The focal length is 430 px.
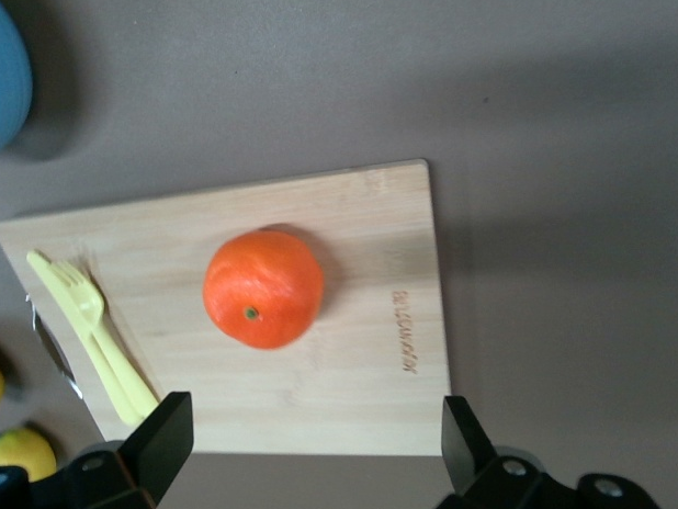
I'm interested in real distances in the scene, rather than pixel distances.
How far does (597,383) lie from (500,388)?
6.8 centimetres

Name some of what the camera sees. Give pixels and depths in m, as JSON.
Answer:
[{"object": "pale yellow fork", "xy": [88, 303], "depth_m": 0.334}, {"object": "orange", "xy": [262, 289], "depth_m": 0.240}]

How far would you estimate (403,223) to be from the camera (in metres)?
0.269

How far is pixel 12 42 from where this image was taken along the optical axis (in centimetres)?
25.0

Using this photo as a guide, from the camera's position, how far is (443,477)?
1.218 feet

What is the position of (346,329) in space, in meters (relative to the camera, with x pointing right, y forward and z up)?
(0.005, 0.309, -0.055)

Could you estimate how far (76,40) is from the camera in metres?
0.272

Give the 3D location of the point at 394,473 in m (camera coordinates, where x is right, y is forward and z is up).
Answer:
(0.050, 0.379, -0.197)

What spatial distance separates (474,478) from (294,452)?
298 mm

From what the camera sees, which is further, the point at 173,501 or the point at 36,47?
the point at 173,501

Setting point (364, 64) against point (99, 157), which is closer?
point (364, 64)

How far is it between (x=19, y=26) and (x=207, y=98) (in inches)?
5.10

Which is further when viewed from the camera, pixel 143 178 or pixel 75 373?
pixel 75 373

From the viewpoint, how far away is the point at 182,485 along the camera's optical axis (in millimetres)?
438

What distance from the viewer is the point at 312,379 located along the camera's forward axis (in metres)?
0.335

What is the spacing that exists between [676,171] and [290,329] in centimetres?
24.4

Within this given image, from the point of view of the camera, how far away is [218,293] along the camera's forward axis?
24.7 centimetres

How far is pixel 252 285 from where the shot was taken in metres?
0.240
